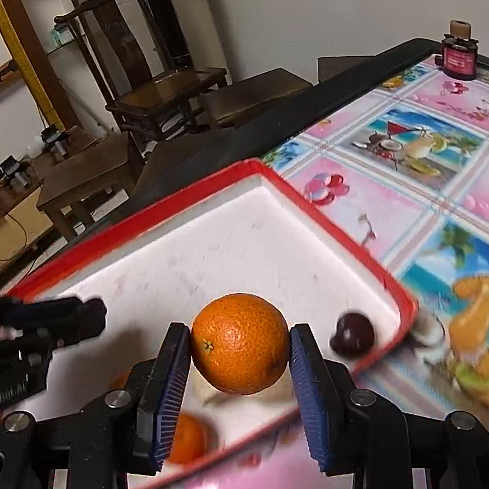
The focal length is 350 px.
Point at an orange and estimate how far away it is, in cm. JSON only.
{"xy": [238, 335], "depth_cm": 11.2}
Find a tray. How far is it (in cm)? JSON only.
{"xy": [238, 229], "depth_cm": 29.6}
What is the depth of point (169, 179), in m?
0.377
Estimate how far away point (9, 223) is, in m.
1.396
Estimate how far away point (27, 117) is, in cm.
159.6
